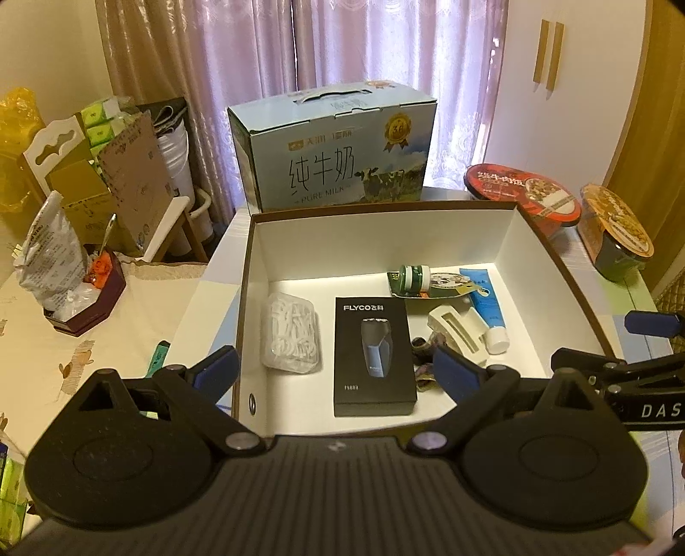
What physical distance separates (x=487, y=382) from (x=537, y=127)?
3.358 ft

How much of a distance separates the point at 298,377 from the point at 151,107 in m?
1.456

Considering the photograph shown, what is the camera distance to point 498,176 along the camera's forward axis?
45.3cm

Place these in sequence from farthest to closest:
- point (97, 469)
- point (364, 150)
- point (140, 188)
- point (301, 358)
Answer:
point (140, 188)
point (364, 150)
point (301, 358)
point (97, 469)

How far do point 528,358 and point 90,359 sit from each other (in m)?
0.934

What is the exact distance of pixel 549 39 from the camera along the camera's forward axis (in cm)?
55.9

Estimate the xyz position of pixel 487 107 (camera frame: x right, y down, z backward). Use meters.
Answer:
(0.631, -0.692, -1.101)

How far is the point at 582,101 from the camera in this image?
520mm

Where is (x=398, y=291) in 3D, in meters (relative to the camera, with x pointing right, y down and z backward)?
(0.072, 0.023, -0.367)

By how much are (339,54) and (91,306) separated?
123.6 cm

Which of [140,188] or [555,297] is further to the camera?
[140,188]

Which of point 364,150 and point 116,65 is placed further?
point 116,65

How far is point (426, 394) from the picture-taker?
318 mm

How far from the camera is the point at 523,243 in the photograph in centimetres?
36.4

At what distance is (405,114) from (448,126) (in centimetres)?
98.4

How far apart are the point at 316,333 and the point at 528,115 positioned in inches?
39.19

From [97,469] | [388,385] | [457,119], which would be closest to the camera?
[97,469]

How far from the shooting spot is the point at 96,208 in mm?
775

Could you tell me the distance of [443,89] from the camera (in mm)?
1085

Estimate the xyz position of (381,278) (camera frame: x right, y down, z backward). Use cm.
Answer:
(6.1, 0.8, -43.1)

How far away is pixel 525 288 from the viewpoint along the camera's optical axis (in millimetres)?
366

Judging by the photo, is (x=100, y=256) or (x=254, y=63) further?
(x=254, y=63)

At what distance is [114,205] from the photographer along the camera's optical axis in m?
0.786
